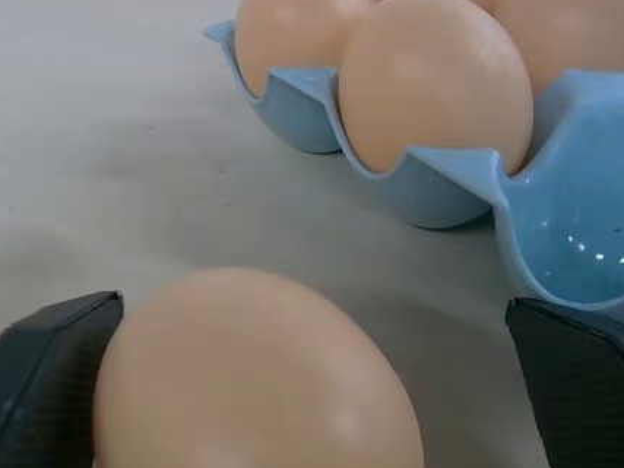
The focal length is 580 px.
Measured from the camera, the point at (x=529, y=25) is 14.6 cm away.
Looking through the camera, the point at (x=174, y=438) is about 6.2 cm away.
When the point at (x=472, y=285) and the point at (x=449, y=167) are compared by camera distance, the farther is the point at (x=472, y=285).
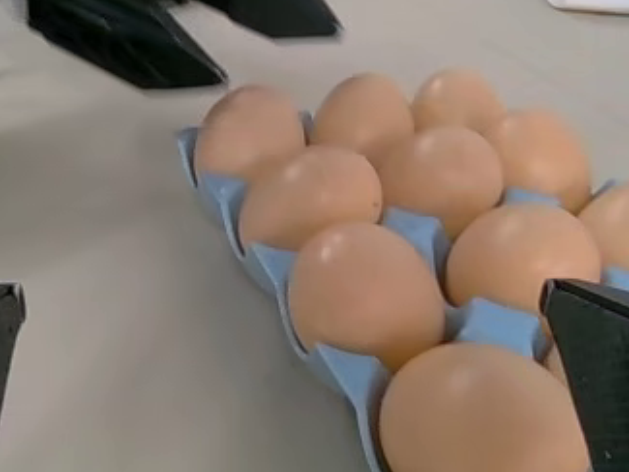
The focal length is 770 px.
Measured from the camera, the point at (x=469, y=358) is 19.7 cm away.
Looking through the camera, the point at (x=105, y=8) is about 27.1 cm away.
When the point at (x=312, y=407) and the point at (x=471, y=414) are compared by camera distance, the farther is the point at (x=312, y=407).
